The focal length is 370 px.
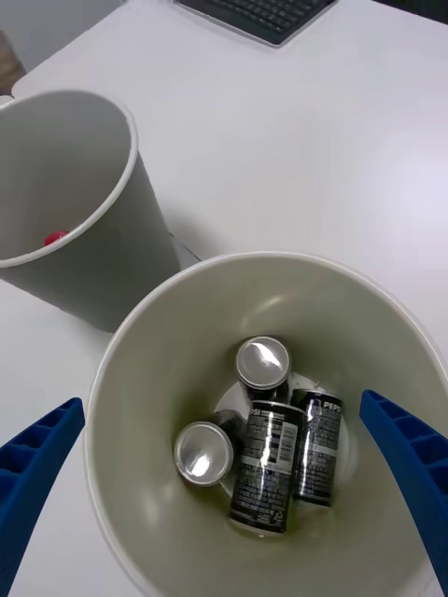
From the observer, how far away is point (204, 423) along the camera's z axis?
0.311 meters

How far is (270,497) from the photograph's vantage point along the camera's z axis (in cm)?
30.6

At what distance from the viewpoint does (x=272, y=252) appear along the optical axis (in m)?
0.242

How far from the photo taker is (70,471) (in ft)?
1.401

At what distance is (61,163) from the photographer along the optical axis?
0.423m

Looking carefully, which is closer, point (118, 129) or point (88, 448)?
point (88, 448)

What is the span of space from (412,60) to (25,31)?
2.842 ft

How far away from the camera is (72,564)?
0.385 m

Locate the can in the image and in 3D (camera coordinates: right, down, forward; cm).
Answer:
(267,456), at (4.1, 13.5, 31.7)

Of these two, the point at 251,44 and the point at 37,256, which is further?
the point at 251,44

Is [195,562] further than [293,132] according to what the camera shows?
No

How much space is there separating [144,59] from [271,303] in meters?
0.694

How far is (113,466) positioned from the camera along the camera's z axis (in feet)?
0.727

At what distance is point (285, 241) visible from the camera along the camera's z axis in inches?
19.93

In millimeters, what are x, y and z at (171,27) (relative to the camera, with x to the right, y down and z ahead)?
(-104, -582, 769)

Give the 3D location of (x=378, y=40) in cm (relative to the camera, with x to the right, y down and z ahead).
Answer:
(28.1, -46.4, 64.4)

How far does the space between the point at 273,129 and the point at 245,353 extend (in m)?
0.421

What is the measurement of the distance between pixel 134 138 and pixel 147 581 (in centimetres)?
31.0
